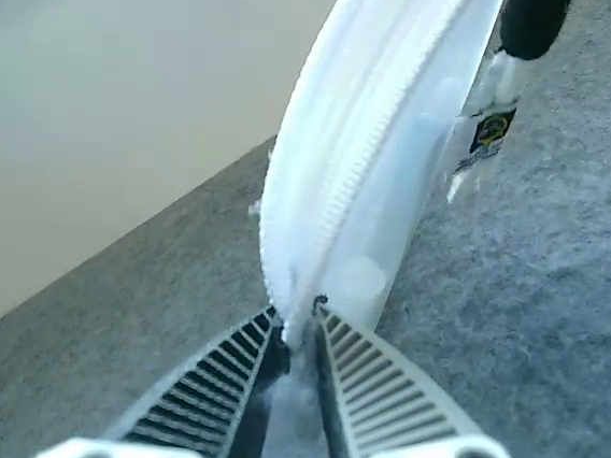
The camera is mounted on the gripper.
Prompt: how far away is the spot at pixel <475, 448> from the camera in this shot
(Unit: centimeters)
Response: 7.5 centimeters or so.

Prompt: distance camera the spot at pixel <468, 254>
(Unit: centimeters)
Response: 26.7 centimeters from the camera.

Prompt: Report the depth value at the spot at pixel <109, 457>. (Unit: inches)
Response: Close to 3.0 inches.

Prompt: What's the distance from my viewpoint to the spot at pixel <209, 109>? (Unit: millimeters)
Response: The camera is 464 millimeters from the spot at pixel <209, 109>.

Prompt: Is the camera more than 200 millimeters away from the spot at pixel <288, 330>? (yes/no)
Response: No

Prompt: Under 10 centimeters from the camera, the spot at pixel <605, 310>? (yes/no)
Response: No

